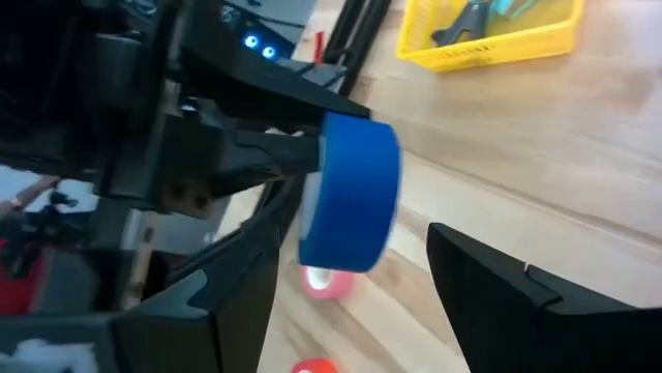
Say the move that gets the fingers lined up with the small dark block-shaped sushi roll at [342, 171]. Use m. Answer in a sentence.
I don't see any small dark block-shaped sushi roll in this image.
